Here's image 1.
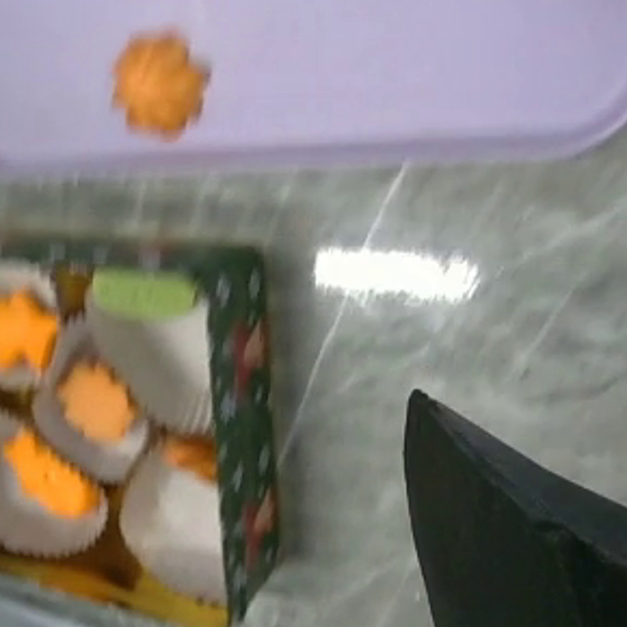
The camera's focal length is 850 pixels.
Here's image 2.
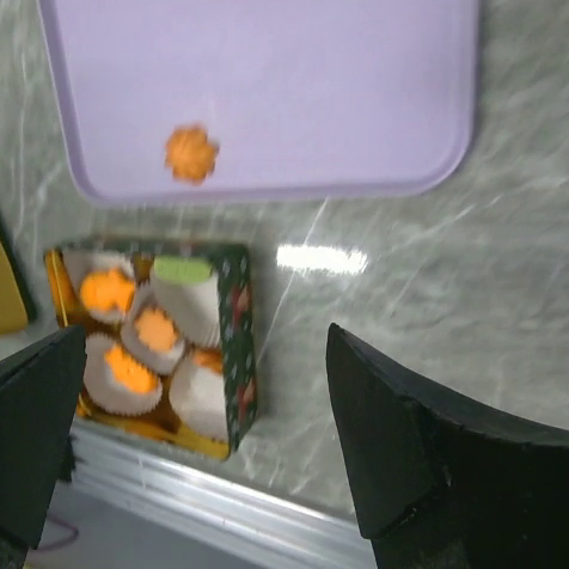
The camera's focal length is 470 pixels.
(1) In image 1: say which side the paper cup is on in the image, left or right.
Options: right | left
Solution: left
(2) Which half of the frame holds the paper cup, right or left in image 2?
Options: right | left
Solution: left
